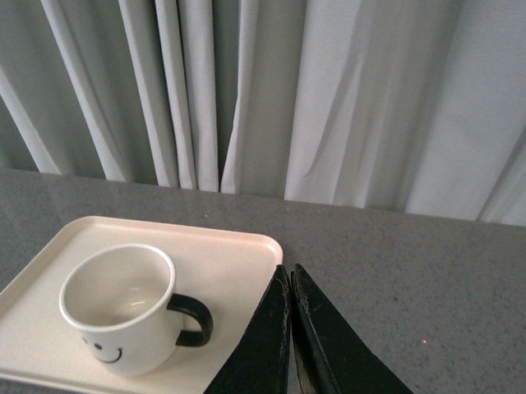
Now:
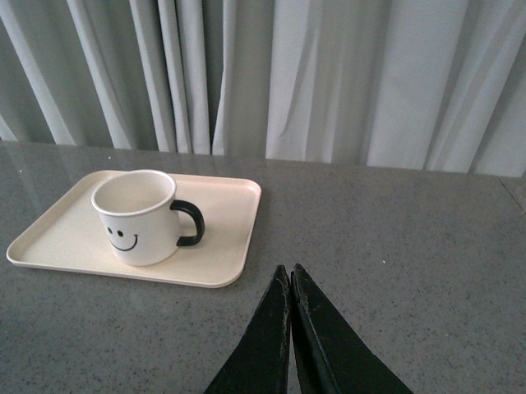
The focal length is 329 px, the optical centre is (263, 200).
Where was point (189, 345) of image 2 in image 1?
out of view
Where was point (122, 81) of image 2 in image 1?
[115, 105]
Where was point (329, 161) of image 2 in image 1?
[361, 205]
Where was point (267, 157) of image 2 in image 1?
[287, 197]
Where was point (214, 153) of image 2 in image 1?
[224, 191]
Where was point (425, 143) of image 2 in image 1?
[484, 192]
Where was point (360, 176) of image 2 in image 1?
[400, 229]
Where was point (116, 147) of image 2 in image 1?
[108, 178]
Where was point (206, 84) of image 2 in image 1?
[216, 112]
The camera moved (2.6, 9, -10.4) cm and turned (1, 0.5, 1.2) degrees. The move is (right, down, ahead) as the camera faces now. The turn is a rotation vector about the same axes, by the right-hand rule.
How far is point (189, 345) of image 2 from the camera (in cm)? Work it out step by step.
In image 1: out of view, so can't triangulate
Depth ≈ 31.5 cm
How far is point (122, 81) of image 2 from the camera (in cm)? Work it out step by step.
In image 1: (115, 105)
Lens distortion: small
With the camera's turn undone = (115, 105) rotated by (-1, -0.5, -1.2) degrees = (110, 114)
Shift in y = 114 - 81 = 33 px
Pixels from centre = 114 - 200 = -86 px
Depth = (focal length × move down - pixels from centre × move ahead) / shift = (329 × 9 - (-86) × (-10.4)) / 33 = (2961 - 894.4) / 33 = 2066.6 / 33 = 62.6 cm
